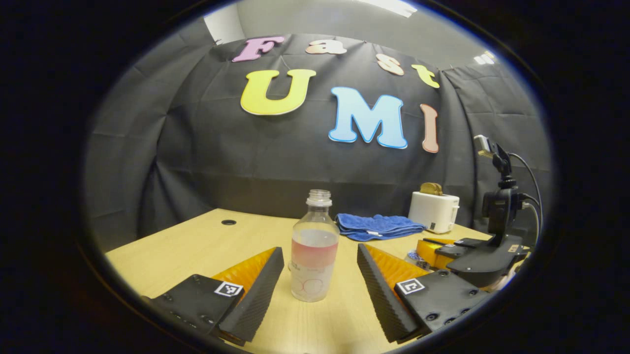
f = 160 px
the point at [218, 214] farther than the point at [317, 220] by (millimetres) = 379
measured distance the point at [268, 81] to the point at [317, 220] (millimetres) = 771
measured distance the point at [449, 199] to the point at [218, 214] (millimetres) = 948
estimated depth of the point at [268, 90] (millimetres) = 608
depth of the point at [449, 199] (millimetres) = 444
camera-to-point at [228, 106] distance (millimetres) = 602
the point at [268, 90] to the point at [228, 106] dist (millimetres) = 216
